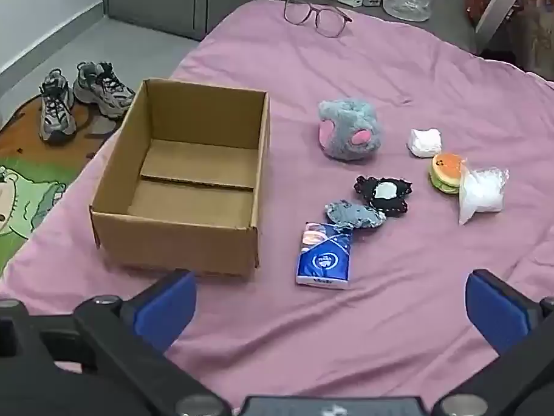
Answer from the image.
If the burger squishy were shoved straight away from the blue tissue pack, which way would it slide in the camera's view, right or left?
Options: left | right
right
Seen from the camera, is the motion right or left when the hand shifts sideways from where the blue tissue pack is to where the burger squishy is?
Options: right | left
right
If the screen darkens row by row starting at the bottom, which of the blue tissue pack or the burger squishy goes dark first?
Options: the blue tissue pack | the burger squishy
the blue tissue pack
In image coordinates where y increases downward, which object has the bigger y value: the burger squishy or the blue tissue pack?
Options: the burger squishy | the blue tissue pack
the blue tissue pack
